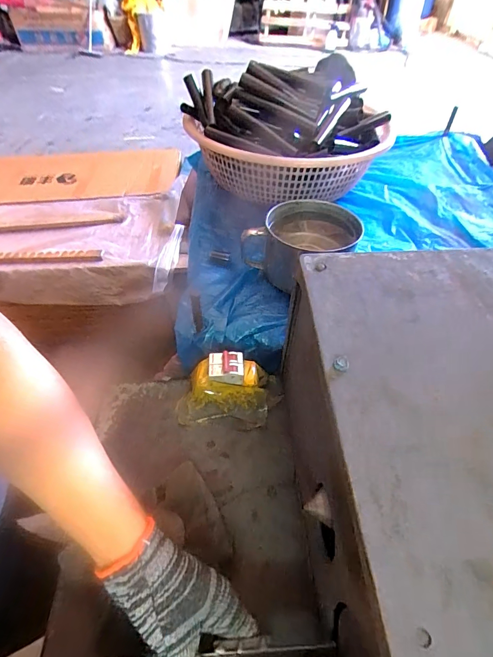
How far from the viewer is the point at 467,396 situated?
243 millimetres

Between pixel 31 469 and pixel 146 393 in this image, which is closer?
pixel 31 469

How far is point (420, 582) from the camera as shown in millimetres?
181

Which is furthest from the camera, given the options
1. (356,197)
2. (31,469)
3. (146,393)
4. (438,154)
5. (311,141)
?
(438,154)

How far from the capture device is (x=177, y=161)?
4.938ft

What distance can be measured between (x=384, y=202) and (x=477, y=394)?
0.56 meters

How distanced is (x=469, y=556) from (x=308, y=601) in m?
0.23

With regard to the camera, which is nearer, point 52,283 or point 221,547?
point 221,547

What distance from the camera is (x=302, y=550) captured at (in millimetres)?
375

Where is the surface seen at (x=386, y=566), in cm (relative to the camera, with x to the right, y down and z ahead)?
(7.5, 12.7, 18.6)

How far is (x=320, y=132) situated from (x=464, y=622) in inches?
24.91

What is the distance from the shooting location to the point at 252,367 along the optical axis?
1.562 feet

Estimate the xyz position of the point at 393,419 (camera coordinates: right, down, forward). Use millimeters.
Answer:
(100, 62, 236)

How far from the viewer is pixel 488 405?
0.783 feet

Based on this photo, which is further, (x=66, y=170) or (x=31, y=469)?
(x=66, y=170)

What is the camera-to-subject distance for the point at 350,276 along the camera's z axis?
0.32 metres

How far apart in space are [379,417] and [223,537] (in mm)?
243

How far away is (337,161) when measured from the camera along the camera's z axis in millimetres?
571

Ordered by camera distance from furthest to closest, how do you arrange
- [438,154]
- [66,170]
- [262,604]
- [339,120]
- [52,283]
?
[66,170]
[52,283]
[438,154]
[339,120]
[262,604]

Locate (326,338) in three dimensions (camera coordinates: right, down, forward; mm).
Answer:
(64, 8, 279)

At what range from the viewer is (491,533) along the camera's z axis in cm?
19.2

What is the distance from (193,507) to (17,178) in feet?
5.79

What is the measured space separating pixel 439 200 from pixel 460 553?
27.44 inches
